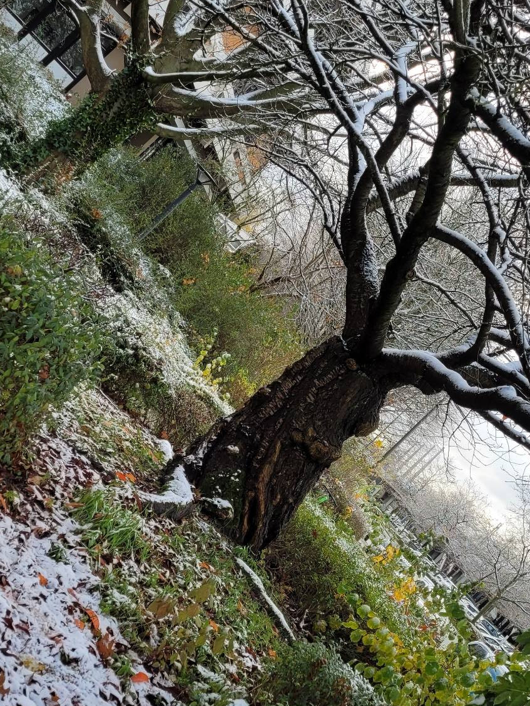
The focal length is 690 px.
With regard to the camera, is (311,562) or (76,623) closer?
(76,623)

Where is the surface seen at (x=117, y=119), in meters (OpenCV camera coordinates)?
(-2.37, -3.79, 11.33)

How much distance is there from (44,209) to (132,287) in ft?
7.01

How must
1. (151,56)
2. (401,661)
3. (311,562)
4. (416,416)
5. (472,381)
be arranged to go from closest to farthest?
(401,661) → (472,381) → (311,562) → (151,56) → (416,416)

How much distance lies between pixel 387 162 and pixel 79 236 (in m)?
6.11

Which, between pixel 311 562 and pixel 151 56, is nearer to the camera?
pixel 311 562

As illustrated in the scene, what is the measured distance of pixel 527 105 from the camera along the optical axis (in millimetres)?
4815

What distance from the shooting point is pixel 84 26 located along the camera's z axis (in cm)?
1187

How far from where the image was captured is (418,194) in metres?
5.26

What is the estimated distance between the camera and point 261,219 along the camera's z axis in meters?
15.8

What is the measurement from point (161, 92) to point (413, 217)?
763 cm

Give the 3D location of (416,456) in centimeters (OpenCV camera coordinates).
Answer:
(905, 614, 4066)

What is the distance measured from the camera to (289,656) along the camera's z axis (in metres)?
4.61

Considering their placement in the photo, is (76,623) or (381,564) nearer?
(76,623)

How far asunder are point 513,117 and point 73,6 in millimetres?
9304

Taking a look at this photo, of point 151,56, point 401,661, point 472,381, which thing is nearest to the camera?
point 401,661

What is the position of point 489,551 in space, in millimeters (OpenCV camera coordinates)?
(9809, 8698, 29690)

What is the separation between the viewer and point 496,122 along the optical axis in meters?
4.35

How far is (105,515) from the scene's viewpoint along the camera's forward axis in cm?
475

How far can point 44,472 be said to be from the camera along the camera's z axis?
187 inches

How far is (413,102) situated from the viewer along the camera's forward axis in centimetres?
566

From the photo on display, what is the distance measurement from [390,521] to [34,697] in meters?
12.3

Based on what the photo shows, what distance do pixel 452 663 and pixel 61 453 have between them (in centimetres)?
314
